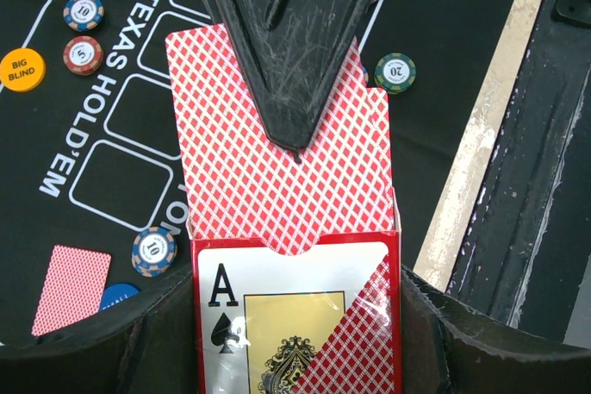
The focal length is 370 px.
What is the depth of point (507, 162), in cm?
36.2
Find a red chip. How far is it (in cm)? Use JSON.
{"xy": [83, 51], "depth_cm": 38.4}
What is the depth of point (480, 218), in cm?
35.5
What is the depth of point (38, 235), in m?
0.37
